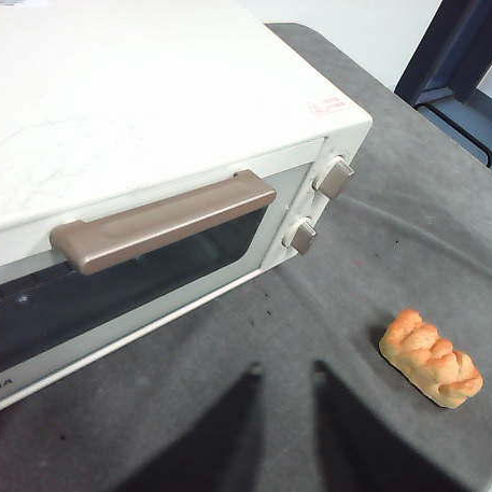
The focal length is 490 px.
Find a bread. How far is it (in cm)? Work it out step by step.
Location: (431, 359)
Edges: (412, 383), (449, 341)
Size in the image = √((449 − 412)² + (383 − 341)²) = 56 px
Actual size ≈ 5.6 cm
Depth = focal length × actual size / size in the image = 490 × 5.6 / 56 = 49.0 cm
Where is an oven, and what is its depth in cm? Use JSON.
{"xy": [99, 97], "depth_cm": 29.2}
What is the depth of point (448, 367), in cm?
47.2
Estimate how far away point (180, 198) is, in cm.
28.0
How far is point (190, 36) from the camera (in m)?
0.385
